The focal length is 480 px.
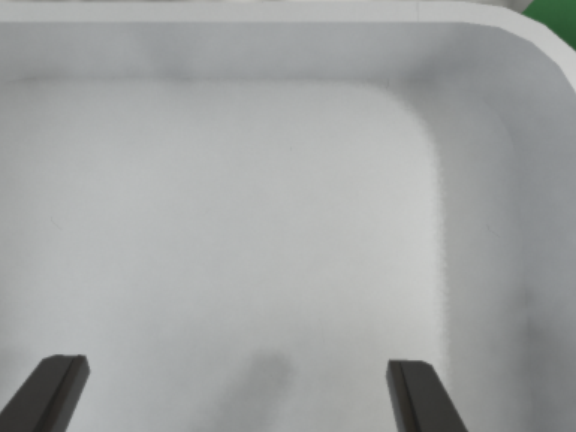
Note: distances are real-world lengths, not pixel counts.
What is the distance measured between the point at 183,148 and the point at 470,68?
0.272 feet

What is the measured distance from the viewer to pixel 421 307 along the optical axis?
13.4 centimetres

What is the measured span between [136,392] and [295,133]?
0.09 meters

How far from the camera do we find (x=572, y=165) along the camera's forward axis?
0.11 metres

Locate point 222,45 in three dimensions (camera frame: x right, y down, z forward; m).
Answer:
(-0.017, -0.044, 0.122)

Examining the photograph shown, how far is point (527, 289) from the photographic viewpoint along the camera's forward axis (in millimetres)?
134

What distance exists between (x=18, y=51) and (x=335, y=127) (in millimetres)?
90

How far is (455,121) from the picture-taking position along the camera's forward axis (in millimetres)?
141

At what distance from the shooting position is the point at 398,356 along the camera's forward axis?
132 millimetres

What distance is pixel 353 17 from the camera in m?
0.11

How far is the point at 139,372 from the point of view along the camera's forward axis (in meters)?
0.13

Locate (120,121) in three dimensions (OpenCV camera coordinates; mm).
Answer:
(-50, -28, 140)

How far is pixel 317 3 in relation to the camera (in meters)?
0.11

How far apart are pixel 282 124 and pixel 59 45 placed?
0.208ft
